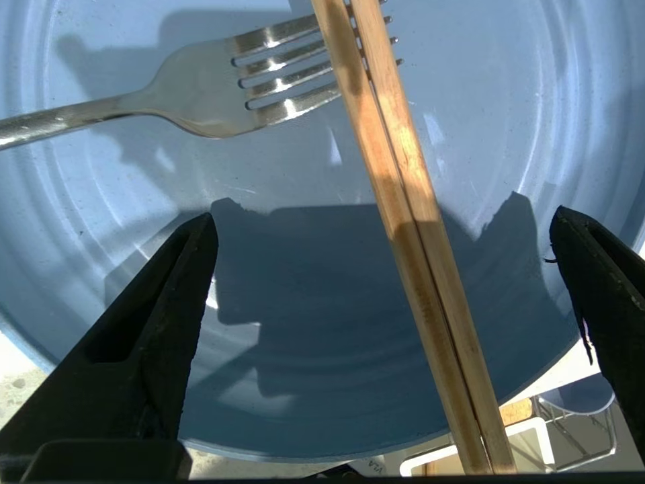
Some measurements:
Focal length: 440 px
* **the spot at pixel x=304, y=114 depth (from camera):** 14.1 centimeters
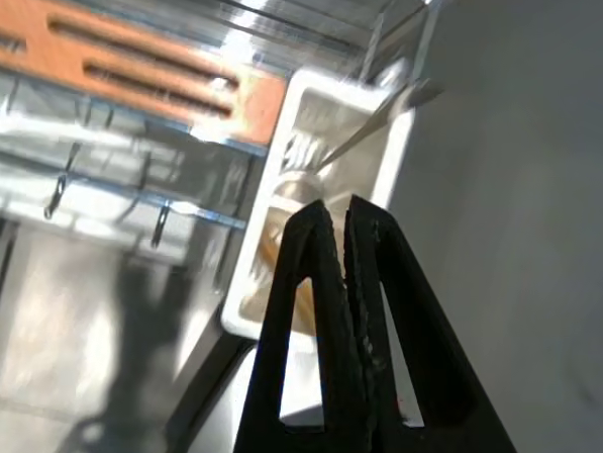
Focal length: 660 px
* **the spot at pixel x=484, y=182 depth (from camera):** 35.2 centimeters
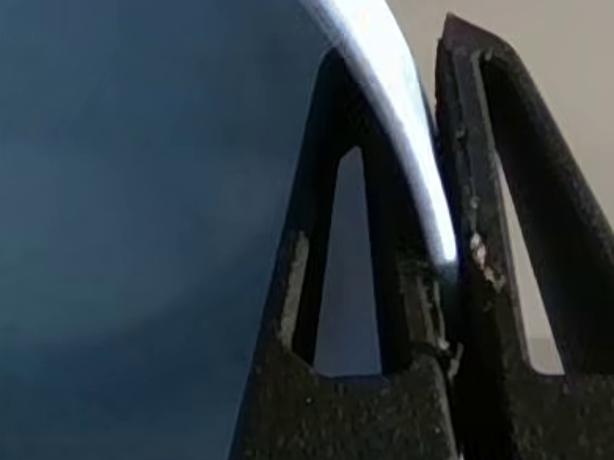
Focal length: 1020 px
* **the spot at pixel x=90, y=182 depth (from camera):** 16.2 centimeters
